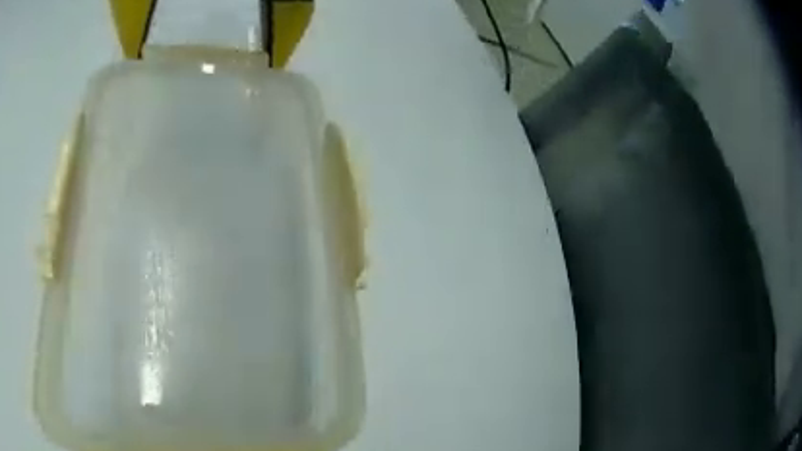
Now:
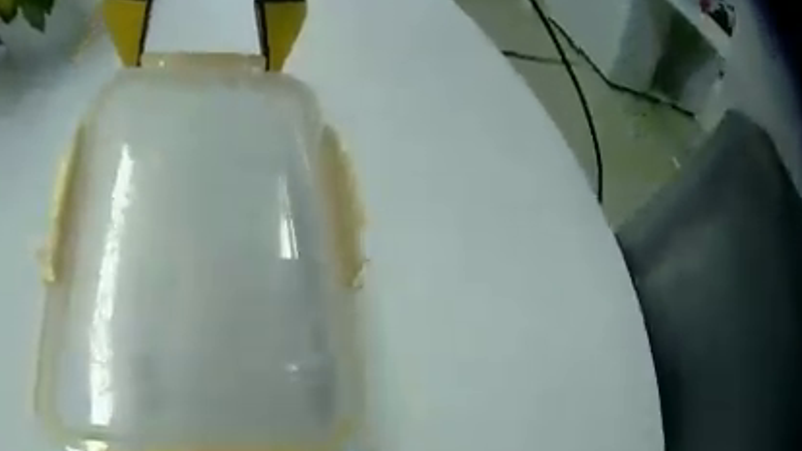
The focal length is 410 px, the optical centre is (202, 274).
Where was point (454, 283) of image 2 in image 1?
[366, 97]
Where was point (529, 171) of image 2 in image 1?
[444, 59]
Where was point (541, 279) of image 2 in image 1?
[439, 114]
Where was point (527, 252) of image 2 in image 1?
[430, 97]
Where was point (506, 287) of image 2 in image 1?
[408, 109]
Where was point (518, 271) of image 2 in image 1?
[420, 104]
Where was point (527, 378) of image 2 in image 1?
[422, 163]
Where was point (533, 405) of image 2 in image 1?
[427, 180]
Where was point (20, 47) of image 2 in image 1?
out of view
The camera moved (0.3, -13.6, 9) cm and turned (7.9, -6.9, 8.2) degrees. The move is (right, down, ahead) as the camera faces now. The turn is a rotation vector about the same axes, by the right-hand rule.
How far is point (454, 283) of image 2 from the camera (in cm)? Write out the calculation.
Same point in image 1: (366, 97)
Lens distortion: too large to triangulate
Depth by eye ≈ 21.8 cm
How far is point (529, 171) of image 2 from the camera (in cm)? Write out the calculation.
Same point in image 1: (444, 59)
Lens distortion: too large to triangulate
Depth by eye ≈ 23.9 cm
